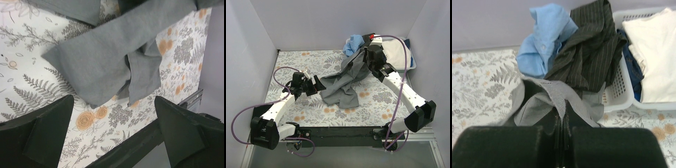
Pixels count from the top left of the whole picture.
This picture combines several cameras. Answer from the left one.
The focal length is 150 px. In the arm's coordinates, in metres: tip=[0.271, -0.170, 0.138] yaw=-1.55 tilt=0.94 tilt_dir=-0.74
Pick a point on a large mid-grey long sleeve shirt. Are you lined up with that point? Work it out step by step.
Large mid-grey long sleeve shirt: at (99, 61)
Going straight down, the gripper lands at: (71, 81)
Offset right in the image ≈ 0.044 m
Offset up in the image ≈ 0.028 m
Image right, in the arm's axes = (cos(yaw), sin(yaw)) = (cos(-1.55), sin(-1.55)) = (0.021, -1.000)
Image up, in the arm's axes = (-sin(yaw), cos(yaw)) = (1.000, 0.021)
Move = offset right × image right + offset up × image up = 0.044 × (0.021, -1.000) + 0.028 × (1.000, 0.021) = (0.029, -0.043) m
Target = tip + move = (0.271, -0.170) + (0.029, -0.043) = (0.300, -0.213) m
Distance to move = √(0.029² + (-0.043)²) = 0.052 m
Lined up (within 0.02 m)? 0.052 ≥ 0.02, so no
